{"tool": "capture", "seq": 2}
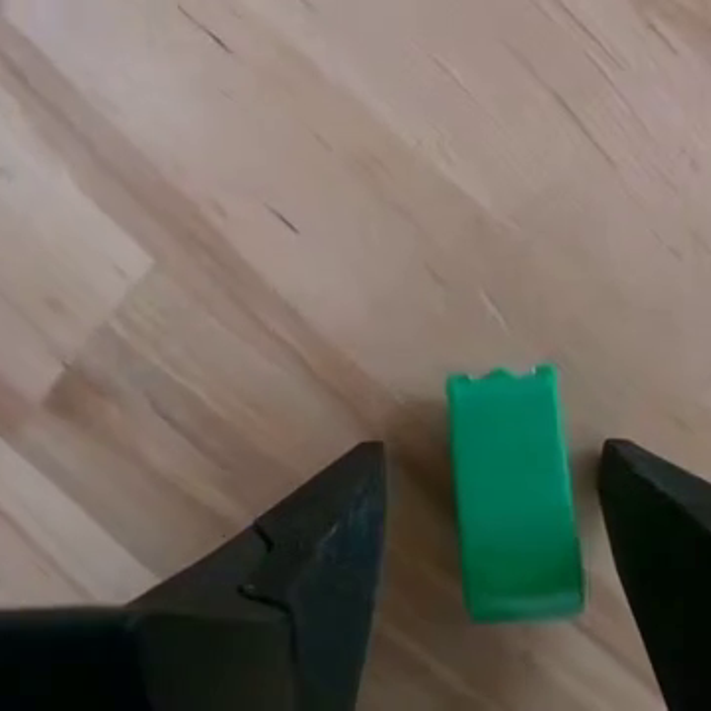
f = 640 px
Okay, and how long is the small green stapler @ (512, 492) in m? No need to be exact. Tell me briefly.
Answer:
About 0.04m.
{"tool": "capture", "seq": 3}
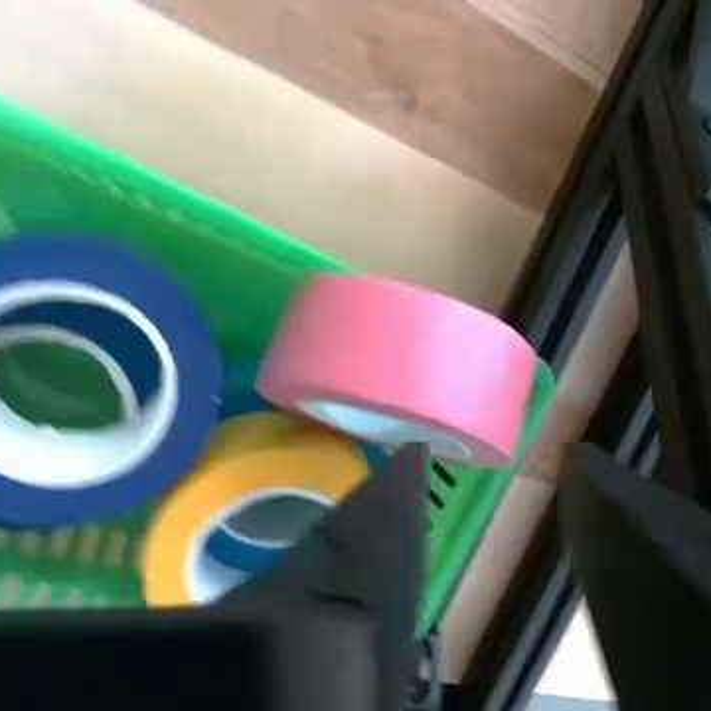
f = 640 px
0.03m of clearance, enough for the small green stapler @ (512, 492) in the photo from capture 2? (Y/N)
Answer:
Y.
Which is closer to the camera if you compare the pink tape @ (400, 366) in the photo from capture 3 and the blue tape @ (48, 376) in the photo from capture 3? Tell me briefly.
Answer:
The pink tape is in front.
